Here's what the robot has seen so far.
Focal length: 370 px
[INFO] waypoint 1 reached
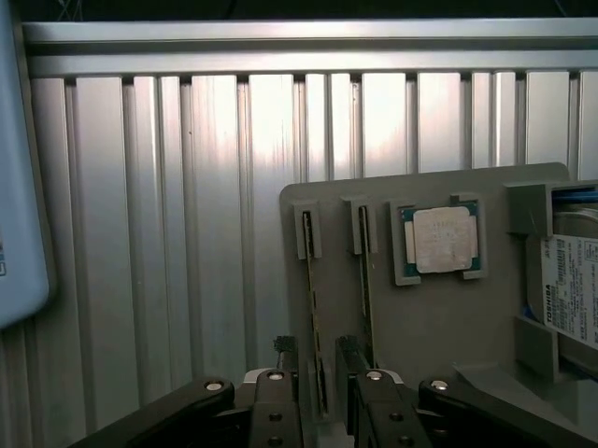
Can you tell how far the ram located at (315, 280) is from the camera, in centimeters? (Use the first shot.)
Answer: 25.7 centimetres.
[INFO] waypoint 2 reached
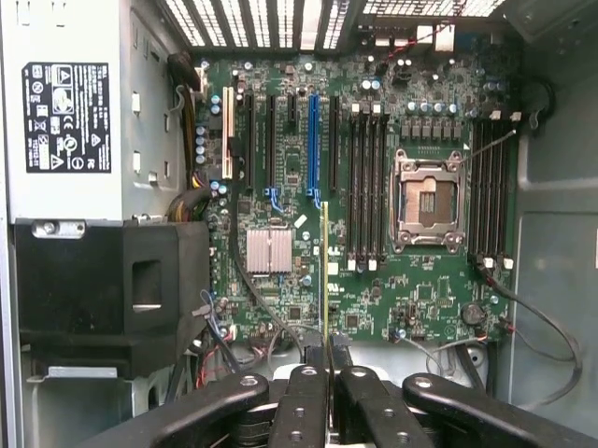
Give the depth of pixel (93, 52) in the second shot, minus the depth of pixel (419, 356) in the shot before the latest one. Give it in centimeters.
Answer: -5.0 centimetres.
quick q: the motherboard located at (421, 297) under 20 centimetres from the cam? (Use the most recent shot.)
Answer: Nope.
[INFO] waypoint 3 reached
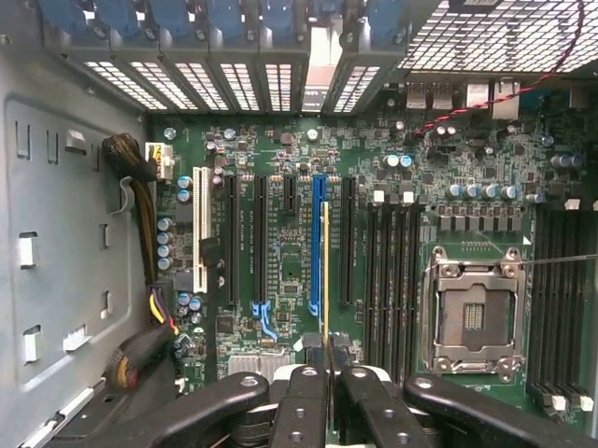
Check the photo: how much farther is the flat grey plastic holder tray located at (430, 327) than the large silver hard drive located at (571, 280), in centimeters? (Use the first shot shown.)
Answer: 4.8 centimetres.
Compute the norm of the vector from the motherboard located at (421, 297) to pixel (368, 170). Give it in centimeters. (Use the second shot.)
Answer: 14.1 centimetres.
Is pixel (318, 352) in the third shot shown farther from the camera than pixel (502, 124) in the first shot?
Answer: Nope.
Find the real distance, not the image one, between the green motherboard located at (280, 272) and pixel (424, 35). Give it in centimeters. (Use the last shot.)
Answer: 17.1 centimetres.
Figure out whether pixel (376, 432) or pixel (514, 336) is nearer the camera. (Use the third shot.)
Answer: Pixel (376, 432).
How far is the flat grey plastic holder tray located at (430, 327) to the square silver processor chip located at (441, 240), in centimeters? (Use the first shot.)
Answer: 6.5 centimetres.
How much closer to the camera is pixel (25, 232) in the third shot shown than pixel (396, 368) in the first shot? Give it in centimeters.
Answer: 12.0 centimetres.
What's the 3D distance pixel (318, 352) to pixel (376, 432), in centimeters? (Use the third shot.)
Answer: 6.0 centimetres.
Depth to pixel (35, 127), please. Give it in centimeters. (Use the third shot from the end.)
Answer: 25.3 centimetres.
